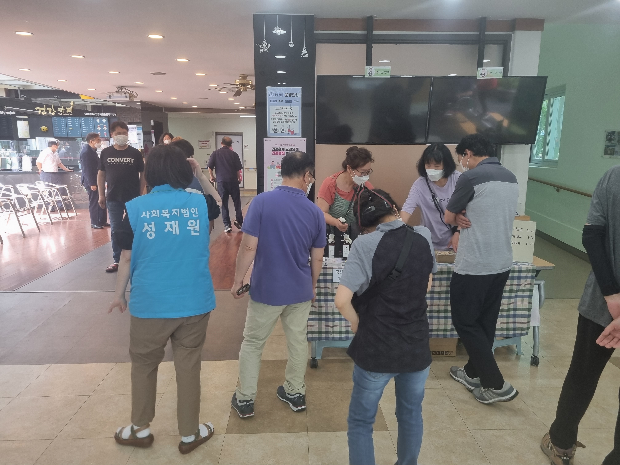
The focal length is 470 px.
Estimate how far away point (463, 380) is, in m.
3.021
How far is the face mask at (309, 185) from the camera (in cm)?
270.0
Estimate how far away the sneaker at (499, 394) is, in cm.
284.8
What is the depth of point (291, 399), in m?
2.811
